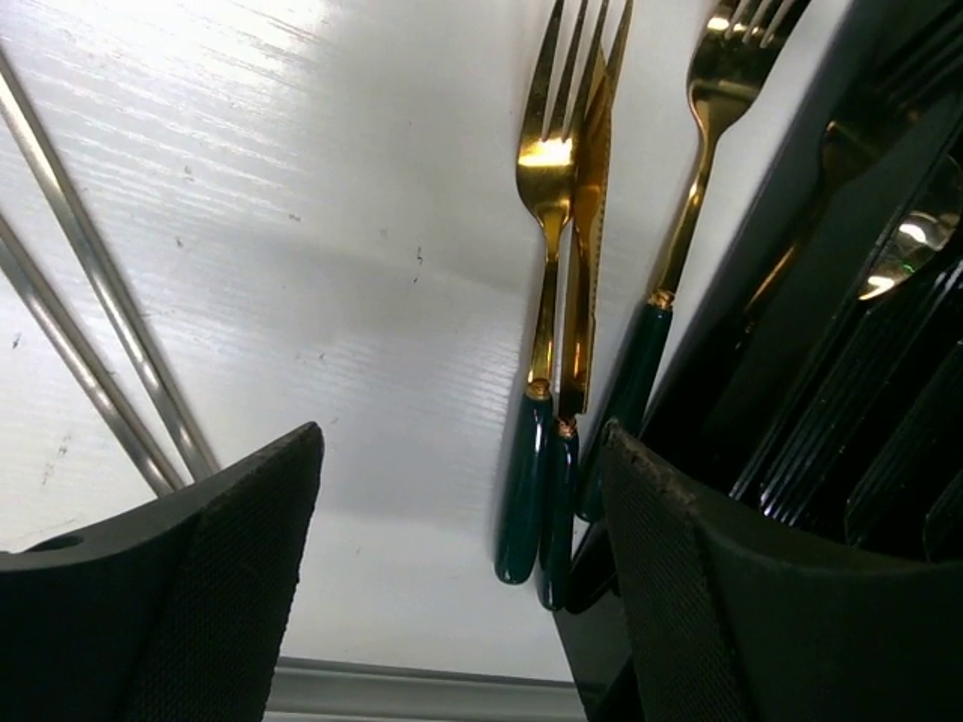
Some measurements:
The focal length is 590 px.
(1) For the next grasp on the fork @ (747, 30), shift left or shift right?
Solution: right
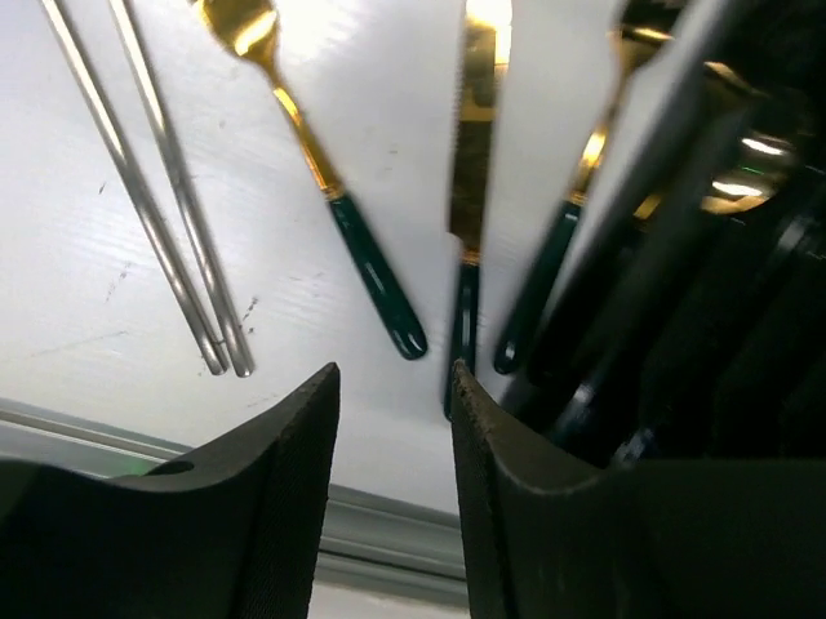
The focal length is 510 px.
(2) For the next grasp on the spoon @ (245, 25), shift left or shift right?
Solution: left
